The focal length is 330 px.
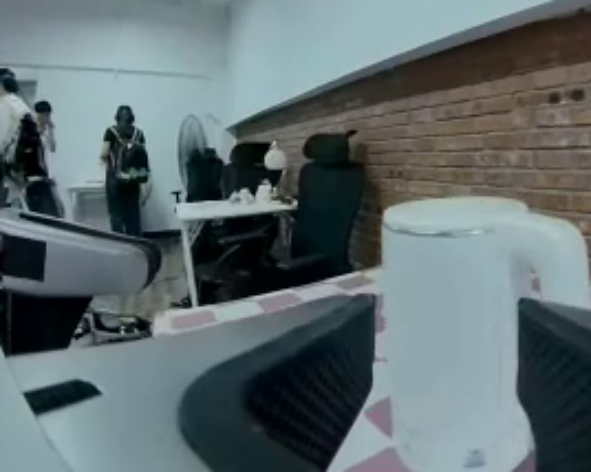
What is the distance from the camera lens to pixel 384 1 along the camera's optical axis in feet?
3.440

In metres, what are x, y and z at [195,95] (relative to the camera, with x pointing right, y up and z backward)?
(-1.403, 1.736, -4.348)

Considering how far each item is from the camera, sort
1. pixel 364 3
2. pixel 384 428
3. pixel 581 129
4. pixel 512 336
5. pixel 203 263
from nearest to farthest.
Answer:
pixel 512 336 < pixel 384 428 < pixel 581 129 < pixel 364 3 < pixel 203 263

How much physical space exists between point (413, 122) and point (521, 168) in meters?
0.532

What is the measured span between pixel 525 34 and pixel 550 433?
1012mm

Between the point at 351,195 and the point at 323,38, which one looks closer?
the point at 351,195

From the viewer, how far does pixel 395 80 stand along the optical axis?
1262 millimetres

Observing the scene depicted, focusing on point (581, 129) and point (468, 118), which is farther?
point (468, 118)

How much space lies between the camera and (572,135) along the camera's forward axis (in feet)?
1.990

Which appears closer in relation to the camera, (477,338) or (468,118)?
(477,338)

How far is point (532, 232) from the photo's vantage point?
7.13 inches

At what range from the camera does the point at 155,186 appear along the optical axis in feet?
14.731

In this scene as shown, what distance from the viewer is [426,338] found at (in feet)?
0.831

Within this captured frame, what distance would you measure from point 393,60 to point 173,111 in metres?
3.876

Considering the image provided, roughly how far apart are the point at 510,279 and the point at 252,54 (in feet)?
10.821

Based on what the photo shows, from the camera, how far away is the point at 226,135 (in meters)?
4.587

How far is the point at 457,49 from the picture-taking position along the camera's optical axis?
0.911m

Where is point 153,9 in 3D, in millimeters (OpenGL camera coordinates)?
(-2075, 2703, -3894)

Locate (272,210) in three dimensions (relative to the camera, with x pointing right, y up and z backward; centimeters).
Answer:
(-13.2, 14.0, -198.0)

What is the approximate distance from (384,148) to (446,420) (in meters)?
1.310

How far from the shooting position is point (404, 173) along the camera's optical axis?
1310 millimetres

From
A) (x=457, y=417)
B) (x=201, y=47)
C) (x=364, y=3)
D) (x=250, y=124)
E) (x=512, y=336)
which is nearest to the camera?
(x=512, y=336)

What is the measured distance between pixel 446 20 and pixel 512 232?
3.011 ft
